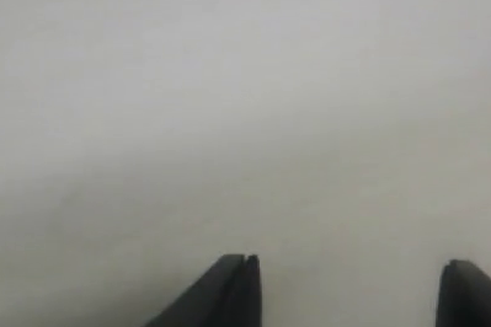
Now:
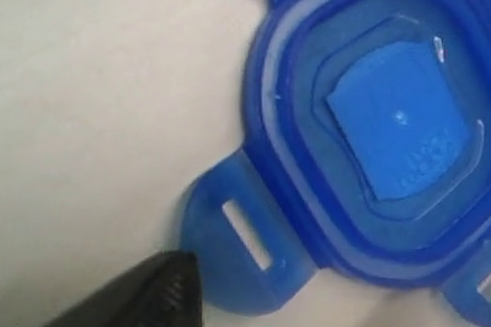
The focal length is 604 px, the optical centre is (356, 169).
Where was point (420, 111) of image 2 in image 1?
out of view
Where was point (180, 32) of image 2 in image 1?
out of view
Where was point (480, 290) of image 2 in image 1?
out of view
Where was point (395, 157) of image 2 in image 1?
out of view
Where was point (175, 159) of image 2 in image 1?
out of view
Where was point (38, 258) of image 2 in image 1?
out of view
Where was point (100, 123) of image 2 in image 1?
out of view
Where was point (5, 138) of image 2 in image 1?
out of view
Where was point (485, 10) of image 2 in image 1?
out of view
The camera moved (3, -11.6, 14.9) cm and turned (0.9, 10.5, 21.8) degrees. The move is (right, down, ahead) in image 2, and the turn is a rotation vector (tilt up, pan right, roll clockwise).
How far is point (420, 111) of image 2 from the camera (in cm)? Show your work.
In image 1: out of view, so can't triangulate
Depth by eye ≈ 16.0 cm
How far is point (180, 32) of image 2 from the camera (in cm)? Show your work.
In image 1: out of view, so can't triangulate
Depth by eye ≈ 13.0 cm
